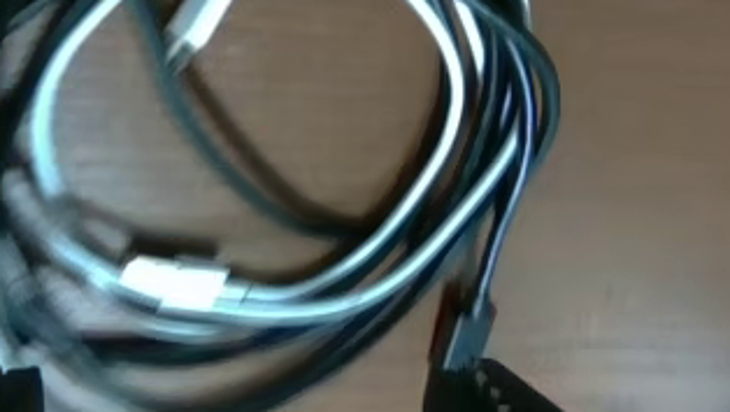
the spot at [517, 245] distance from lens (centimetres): 25.0
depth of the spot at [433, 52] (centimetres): 20.4
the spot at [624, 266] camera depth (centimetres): 27.9
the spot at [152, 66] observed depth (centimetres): 16.6
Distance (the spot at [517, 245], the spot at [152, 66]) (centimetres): 13.4
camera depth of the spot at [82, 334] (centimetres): 19.0
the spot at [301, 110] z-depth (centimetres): 19.2
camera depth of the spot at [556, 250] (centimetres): 26.0
